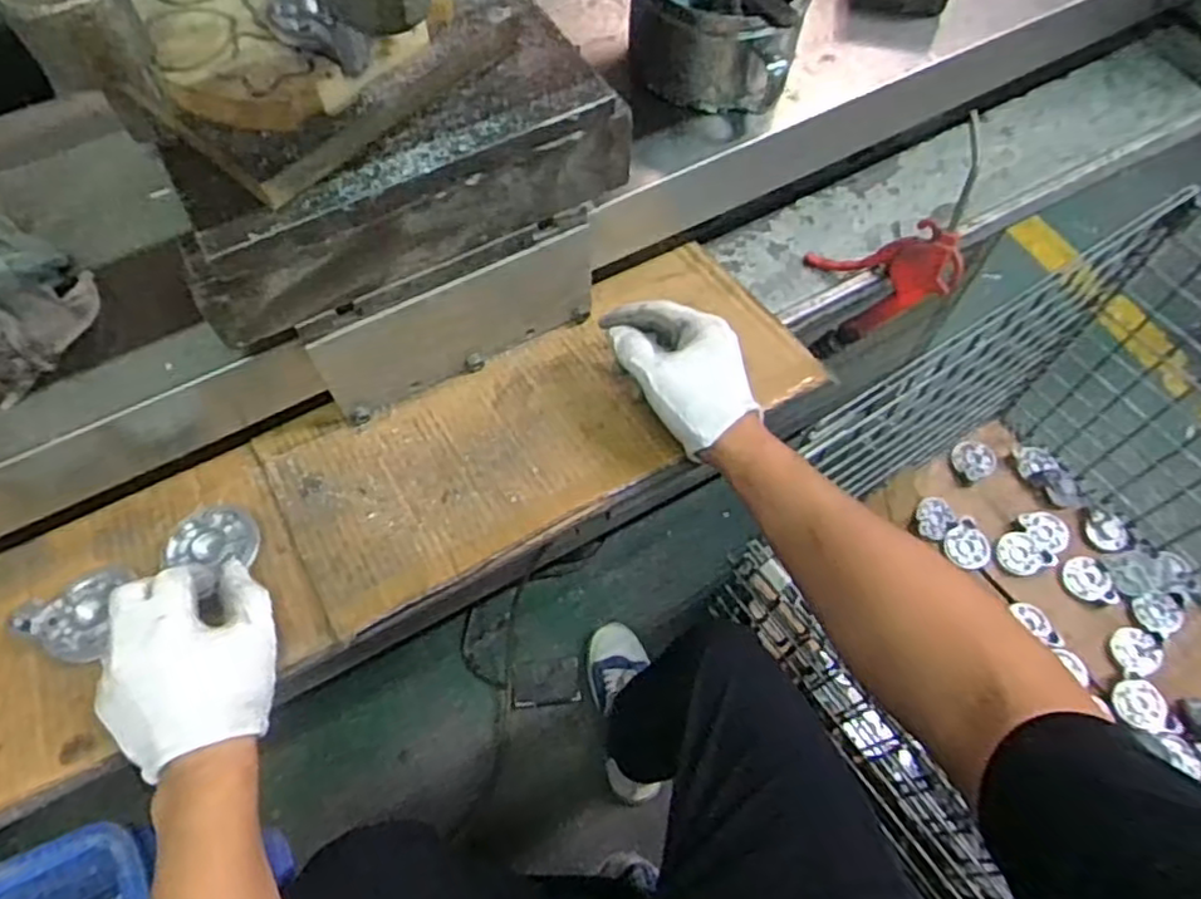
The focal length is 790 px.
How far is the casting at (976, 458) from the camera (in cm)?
137.9
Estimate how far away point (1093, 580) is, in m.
1.271
